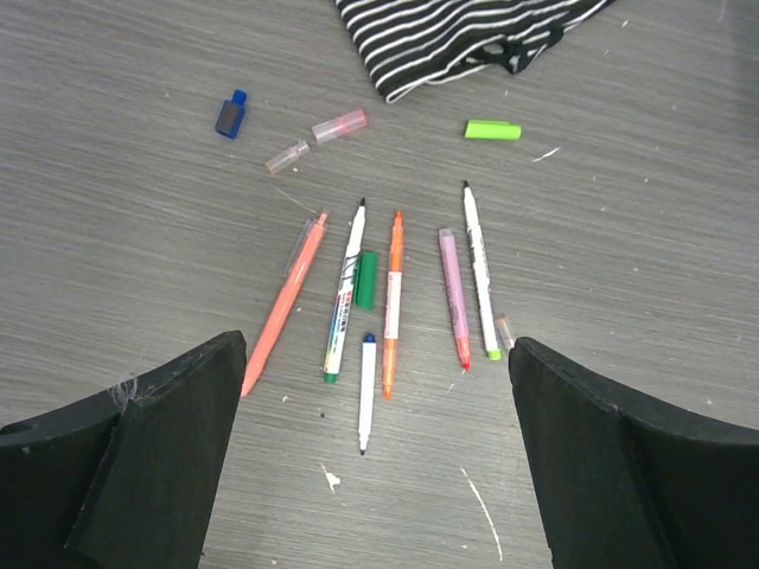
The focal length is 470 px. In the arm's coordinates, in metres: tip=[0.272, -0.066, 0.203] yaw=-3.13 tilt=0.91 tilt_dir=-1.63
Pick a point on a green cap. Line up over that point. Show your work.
Green cap: pixel (478, 129)
Spot straight below the gripper: (350, 316)
Gap right in the image ≈ 0.092 m
Gap up in the image ≈ 0.138 m
Image right, in the arm's axes = (cos(yaw), sin(yaw)) = (cos(-3.13), sin(-3.13)) = (-1.000, -0.012)
Image up, in the arm's axes = (-sin(yaw), cos(yaw)) = (0.012, -1.000)
Move = gap right × image right + gap up × image up = 0.092 × (-1.000, -0.012) + 0.138 × (0.012, -1.000) = (-0.090, -0.139) m
Target = tip + move = (0.272, -0.066) + (-0.090, -0.139) = (0.182, -0.205) m
Distance to move = √((-0.090)² + (-0.139)²) = 0.166 m
Lined up already (within 0.02 m)? 0.166 ≥ 0.02, so no
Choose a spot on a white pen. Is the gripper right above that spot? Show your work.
White pen: pixel (470, 208)
Spot straight below the gripper: (350, 316)
Gap right in the image ≈ 0.087 m
Gap up in the image ≈ 0.081 m
Image right, in the arm's axes = (cos(yaw), sin(yaw)) = (cos(-3.13), sin(-3.13)) = (-1.000, -0.012)
Image up, in the arm's axes = (-sin(yaw), cos(yaw)) = (0.012, -1.000)
Move = gap right × image right + gap up × image up = 0.087 × (-1.000, -0.012) + 0.081 × (0.012, -1.000) = (-0.086, -0.082) m
Target = tip + move = (0.272, -0.066) + (-0.086, -0.082) = (0.186, -0.148) m
Distance to move = √((-0.086)² + (-0.082)²) = 0.119 m
Lined up (within 0.02 m)? 0.119 ≥ 0.02, so no
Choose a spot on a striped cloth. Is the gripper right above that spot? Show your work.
Striped cloth: pixel (412, 42)
Spot straight below the gripper: (350, 316)
Gap right in the image ≈ 0.040 m
Gap up in the image ≈ 0.196 m
Image right, in the arm's axes = (cos(yaw), sin(yaw)) = (cos(-3.13), sin(-3.13)) = (-1.000, -0.012)
Image up, in the arm's axes = (-sin(yaw), cos(yaw)) = (0.012, -1.000)
Move = gap right × image right + gap up × image up = 0.040 × (-1.000, -0.012) + 0.196 × (0.012, -1.000) = (-0.038, -0.196) m
Target = tip + move = (0.272, -0.066) + (-0.038, -0.196) = (0.234, -0.262) m
Distance to move = √((-0.038)² + (-0.196)²) = 0.200 m
Lined up (within 0.02 m)? 0.200 ≥ 0.02, so no
